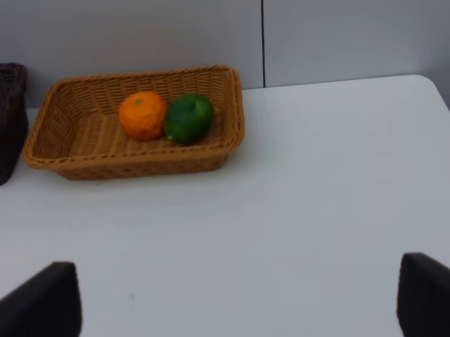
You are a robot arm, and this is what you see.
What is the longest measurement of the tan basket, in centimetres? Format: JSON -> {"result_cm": 29.5}
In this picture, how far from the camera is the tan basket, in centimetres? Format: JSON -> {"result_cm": 57.5}
